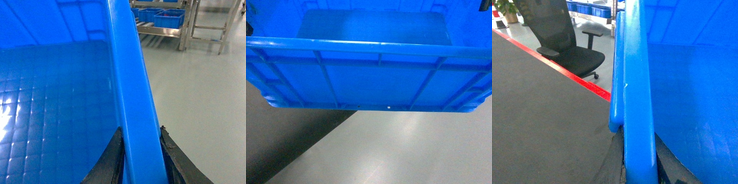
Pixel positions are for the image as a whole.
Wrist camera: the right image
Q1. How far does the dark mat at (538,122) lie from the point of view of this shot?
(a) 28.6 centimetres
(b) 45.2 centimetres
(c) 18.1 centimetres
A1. b

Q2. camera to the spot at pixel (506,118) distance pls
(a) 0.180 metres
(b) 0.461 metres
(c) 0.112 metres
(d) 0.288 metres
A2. b

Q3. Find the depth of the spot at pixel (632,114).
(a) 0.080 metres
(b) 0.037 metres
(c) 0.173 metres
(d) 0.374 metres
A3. a

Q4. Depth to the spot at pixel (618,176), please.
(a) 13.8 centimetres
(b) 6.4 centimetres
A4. b

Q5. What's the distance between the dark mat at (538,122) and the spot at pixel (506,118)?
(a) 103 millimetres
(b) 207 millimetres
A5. a

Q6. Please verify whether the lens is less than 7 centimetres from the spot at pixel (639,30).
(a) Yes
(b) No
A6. b

